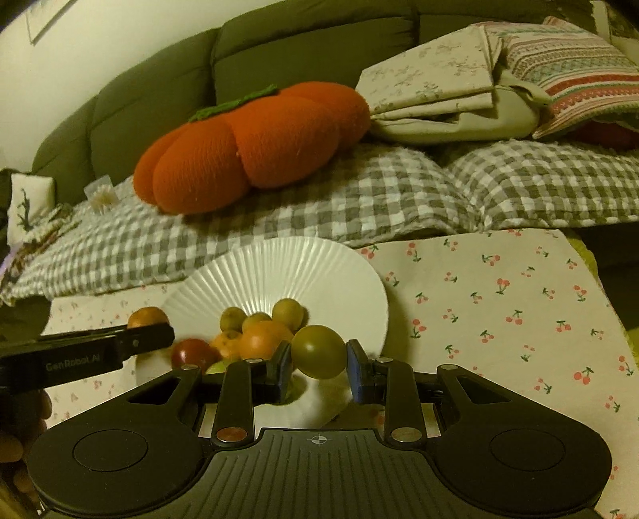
Q: what depth is the red tomato at [195, 353] at
[cm] Round it.
A: 20 cm
Q: what depth is the spot at [429, 270] at
[cm] Round it.
A: 26 cm
Q: what depth is the olive-green tomato at [318, 350] at
[cm] Round it.
A: 14 cm
Q: what depth is the spot at [231, 420] at
[cm] Round it.
A: 6 cm
Q: what depth is the spot at [435, 325] at
[cm] Round it.
A: 22 cm
